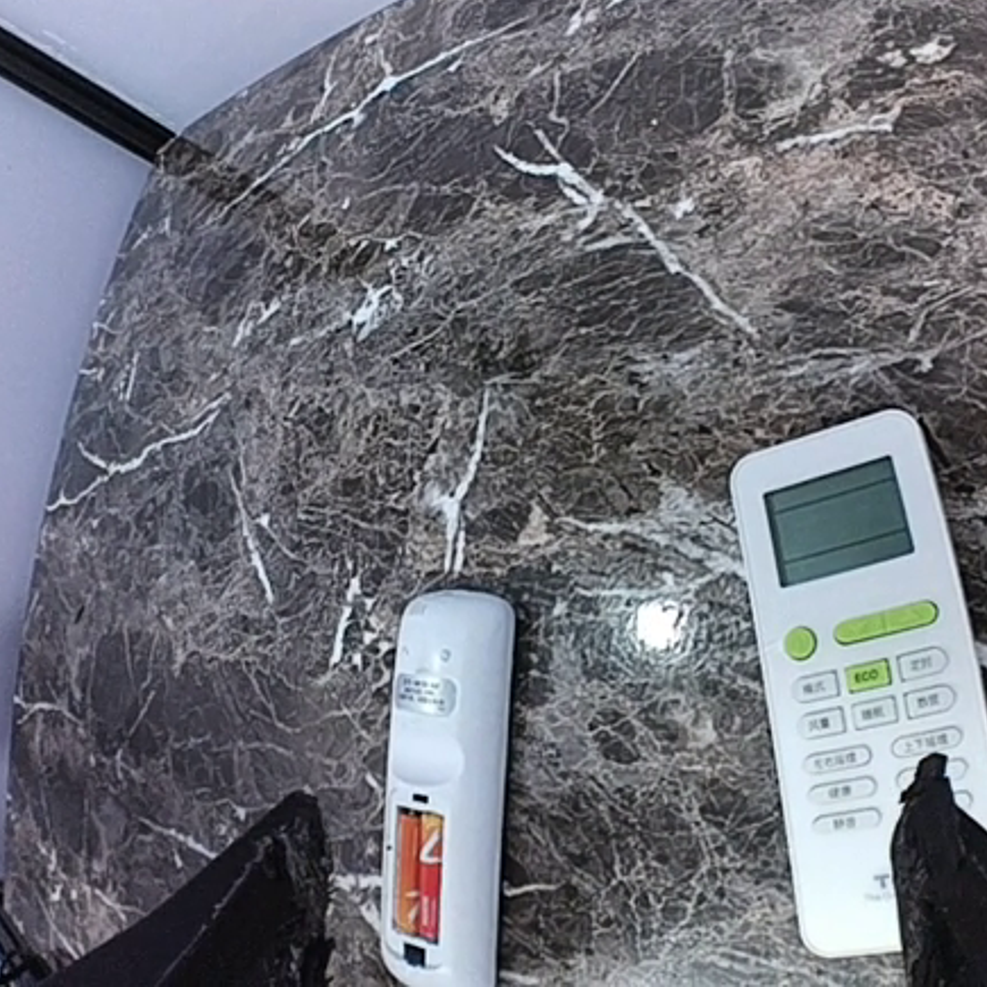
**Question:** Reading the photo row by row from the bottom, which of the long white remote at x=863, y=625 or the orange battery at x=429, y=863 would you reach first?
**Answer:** the orange battery

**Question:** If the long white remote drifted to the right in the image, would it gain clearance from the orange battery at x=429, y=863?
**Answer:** yes

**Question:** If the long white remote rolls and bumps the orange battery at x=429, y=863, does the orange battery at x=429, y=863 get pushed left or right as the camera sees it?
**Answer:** left

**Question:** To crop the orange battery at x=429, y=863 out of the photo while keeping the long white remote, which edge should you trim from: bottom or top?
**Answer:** bottom

